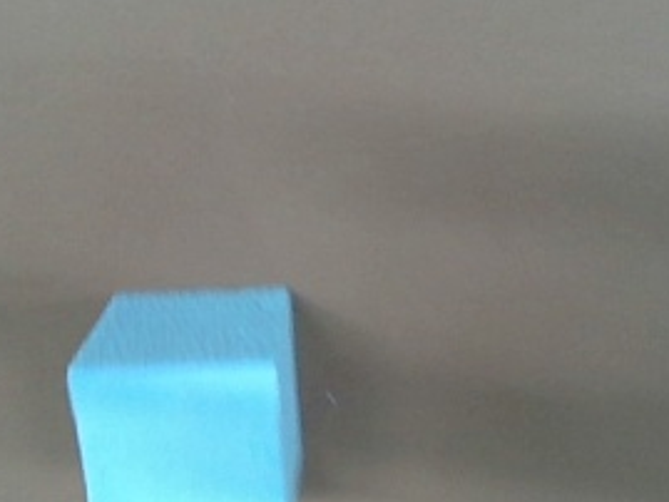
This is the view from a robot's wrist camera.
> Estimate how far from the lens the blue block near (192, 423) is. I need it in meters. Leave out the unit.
0.26
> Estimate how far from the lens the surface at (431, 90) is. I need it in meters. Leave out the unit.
0.31
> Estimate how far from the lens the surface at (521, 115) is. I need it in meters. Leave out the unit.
0.31
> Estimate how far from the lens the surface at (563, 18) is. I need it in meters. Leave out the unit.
0.30
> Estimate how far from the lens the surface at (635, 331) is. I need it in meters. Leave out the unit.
0.33
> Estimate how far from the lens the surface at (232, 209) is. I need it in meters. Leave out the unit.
0.32
